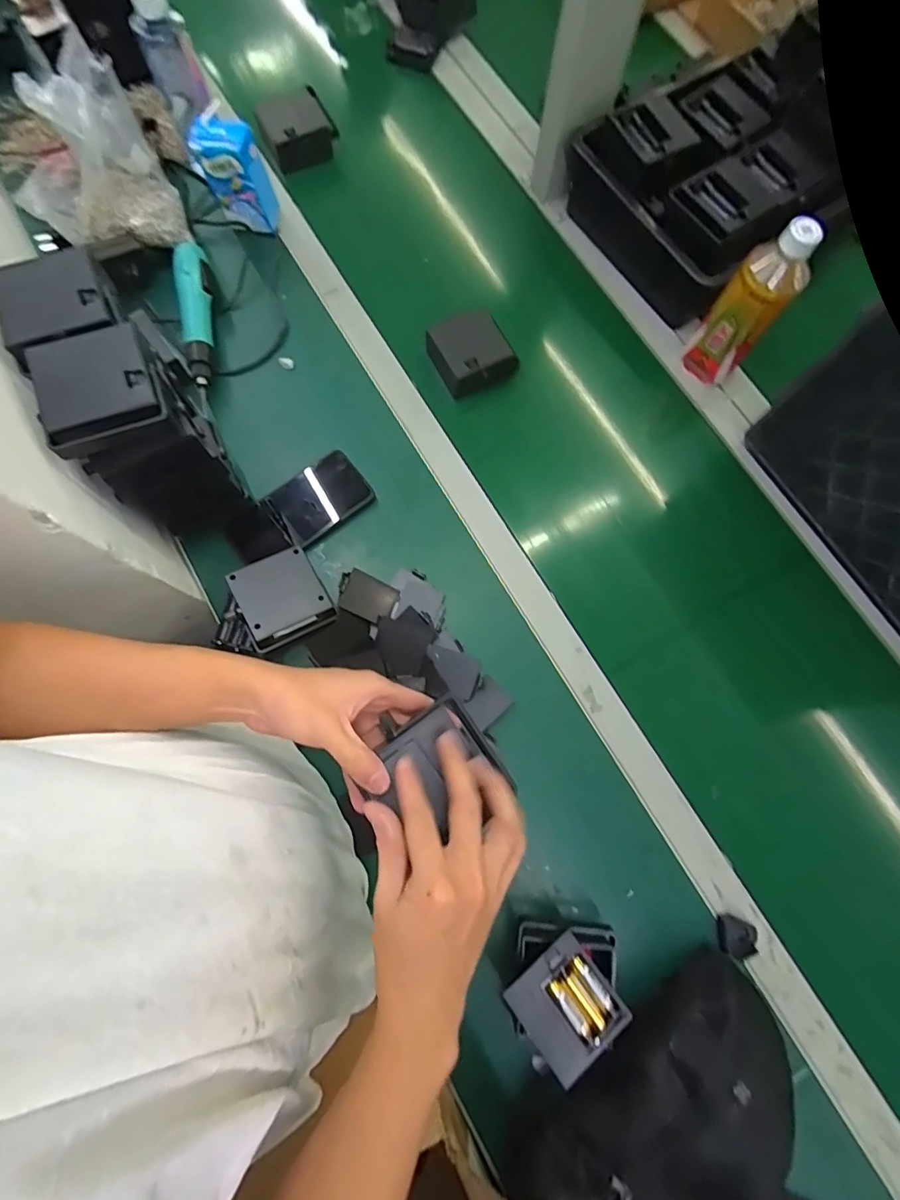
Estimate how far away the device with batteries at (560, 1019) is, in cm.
43.5
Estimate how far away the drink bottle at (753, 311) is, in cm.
56.7
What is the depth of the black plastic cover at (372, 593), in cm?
55.2
